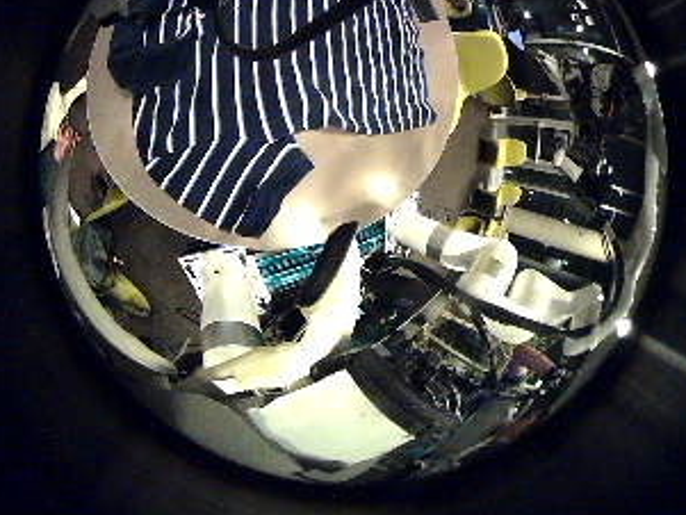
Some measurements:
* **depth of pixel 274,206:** 21.5cm.
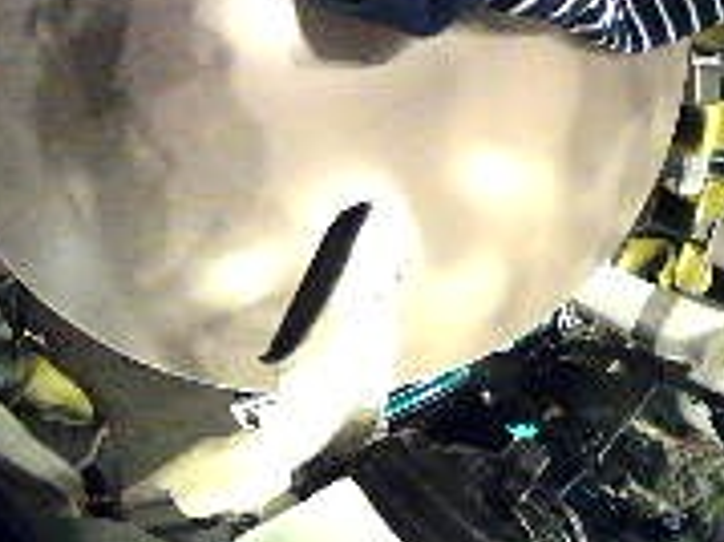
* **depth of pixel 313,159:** 14.2cm.
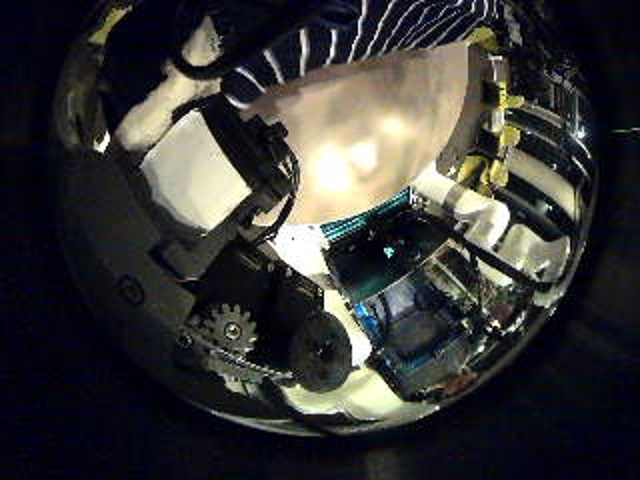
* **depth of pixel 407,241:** 41.9cm.
